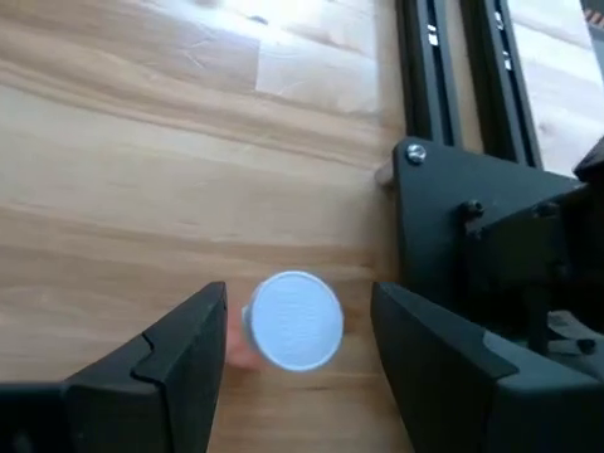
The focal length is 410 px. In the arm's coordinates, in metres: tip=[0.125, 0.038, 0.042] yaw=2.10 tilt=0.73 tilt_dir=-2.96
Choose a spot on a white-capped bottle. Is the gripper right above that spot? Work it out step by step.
White-capped bottle: pixel (295, 322)
Going straight down, the gripper lands at: (302, 298)
Offset right in the picture ~ -0.003 m
Offset up in the picture ~ -0.007 m
Picture right, in the arm's axes = (cos(yaw), sin(yaw)) = (cos(2.10), sin(2.10)) = (-0.505, 0.863)
Picture up, in the arm's axes = (-sin(yaw), cos(yaw)) = (-0.863, -0.505)
Move = offset right * picture right + offset up * picture up = -0.003 * (-0.505, 0.863) + (-0.007) * (-0.863, -0.505) = (0.008, 0.001) m
New position = tip + move = (0.125, 0.038) + (0.008, 0.001) = (0.133, 0.039) m
Length of the move = sqrt(0.008**2 + 0.001**2) = 0.008 m
Lined up (within 0.02 m)? 0.008 < 0.02, so yes
